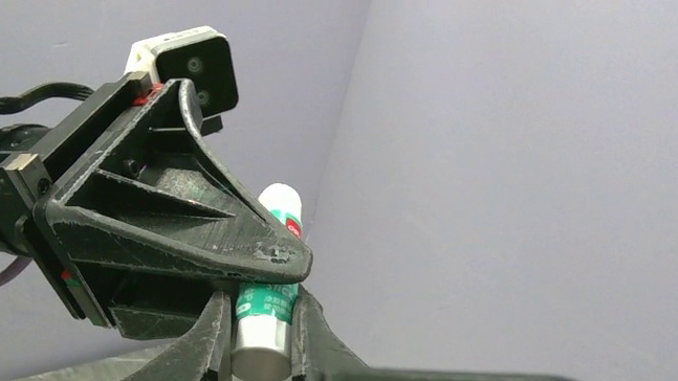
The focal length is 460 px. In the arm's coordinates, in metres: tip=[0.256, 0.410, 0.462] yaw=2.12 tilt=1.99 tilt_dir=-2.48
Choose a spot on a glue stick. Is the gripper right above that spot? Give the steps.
Glue stick: pixel (265, 300)
Where the gripper would land: (270, 306)
Error right in the picture ≈ -0.003 m
Error up in the picture ≈ -0.010 m
Picture right, in the arm's axes = (cos(yaw), sin(yaw)) = (cos(2.12), sin(2.12)) = (-0.522, 0.853)
Picture up, in the arm's axes = (-sin(yaw), cos(yaw)) = (-0.853, -0.522)
Move = error right × picture right + error up × picture up = -0.003 × (-0.522, 0.853) + (-0.010) × (-0.853, -0.522) = (0.010, 0.003) m
New position = tip + move = (0.256, 0.410) + (0.010, 0.003) = (0.266, 0.413) m
Distance to move = √(0.010² + 0.003²) = 0.010 m
Lined up (within 0.02 m)? 0.010 < 0.02, so yes
